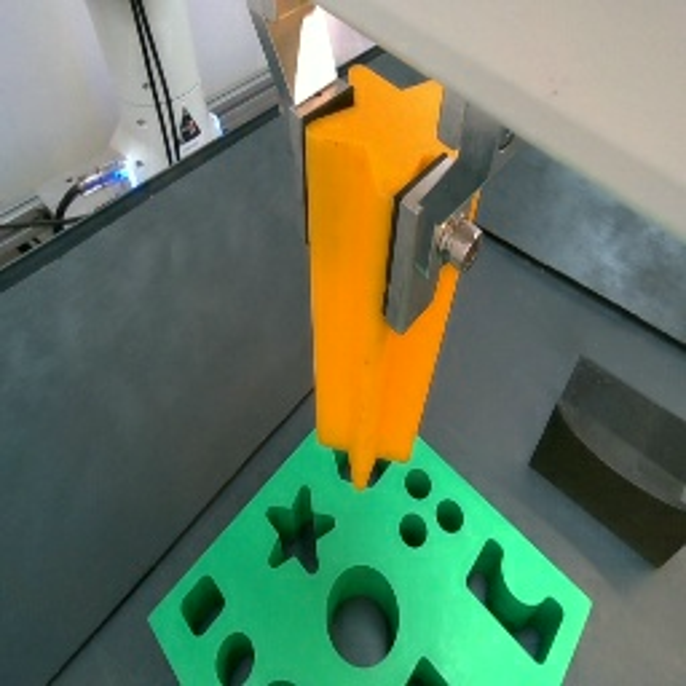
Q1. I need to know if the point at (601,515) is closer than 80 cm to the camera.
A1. yes

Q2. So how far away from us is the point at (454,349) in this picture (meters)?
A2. I'd estimate 0.497 m.

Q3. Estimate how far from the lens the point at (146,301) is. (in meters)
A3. Around 0.375 m.

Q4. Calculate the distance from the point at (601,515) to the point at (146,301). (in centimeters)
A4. Roughly 43.9 cm in a straight line.

